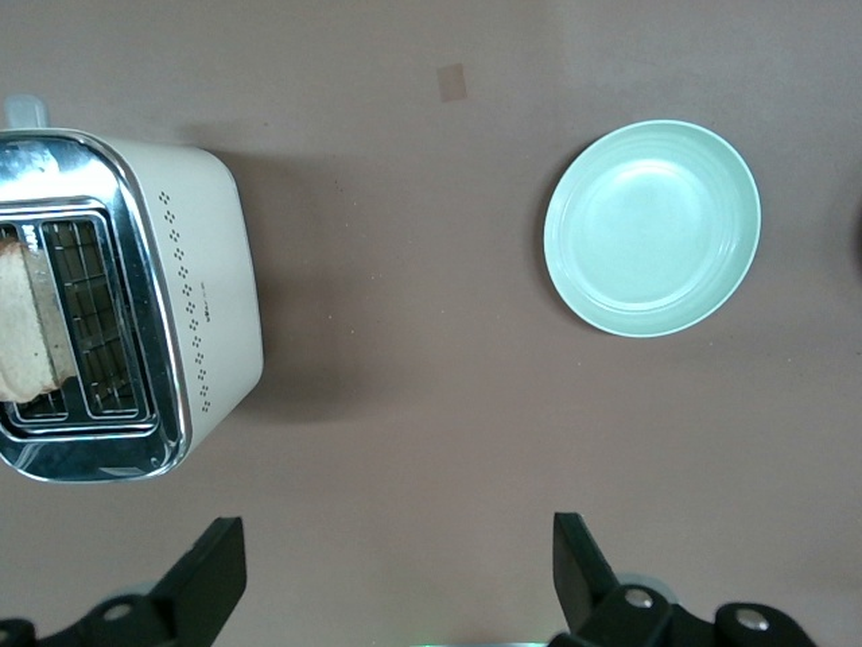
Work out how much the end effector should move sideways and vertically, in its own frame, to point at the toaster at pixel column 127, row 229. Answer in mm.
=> Left by 188 mm, then up by 111 mm
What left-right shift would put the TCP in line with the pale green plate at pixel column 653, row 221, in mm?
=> Right by 217 mm
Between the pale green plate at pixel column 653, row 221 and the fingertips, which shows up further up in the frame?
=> The pale green plate at pixel column 653, row 221
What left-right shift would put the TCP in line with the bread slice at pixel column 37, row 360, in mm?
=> Left by 256 mm
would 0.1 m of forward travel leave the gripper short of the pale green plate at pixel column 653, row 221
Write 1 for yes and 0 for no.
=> 1
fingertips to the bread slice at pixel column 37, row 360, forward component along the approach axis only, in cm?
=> About 18.4 cm
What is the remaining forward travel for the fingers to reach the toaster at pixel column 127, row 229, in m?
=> About 0.178 m
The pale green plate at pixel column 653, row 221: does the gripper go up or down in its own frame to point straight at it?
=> Up
